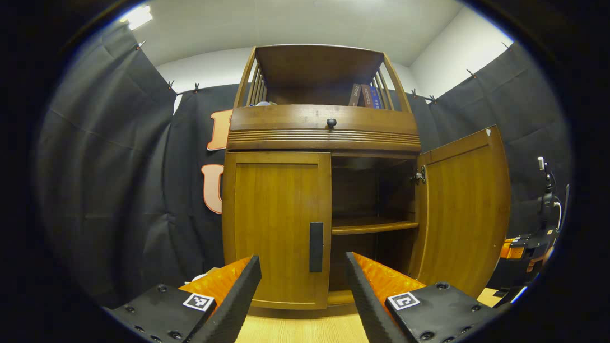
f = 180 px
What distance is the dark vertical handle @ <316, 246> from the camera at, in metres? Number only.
0.397
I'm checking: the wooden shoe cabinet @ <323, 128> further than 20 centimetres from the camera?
yes
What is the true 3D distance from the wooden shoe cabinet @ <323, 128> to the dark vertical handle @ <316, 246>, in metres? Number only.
0.353
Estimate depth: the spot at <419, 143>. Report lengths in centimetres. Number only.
47.3
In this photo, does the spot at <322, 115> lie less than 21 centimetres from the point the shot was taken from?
no
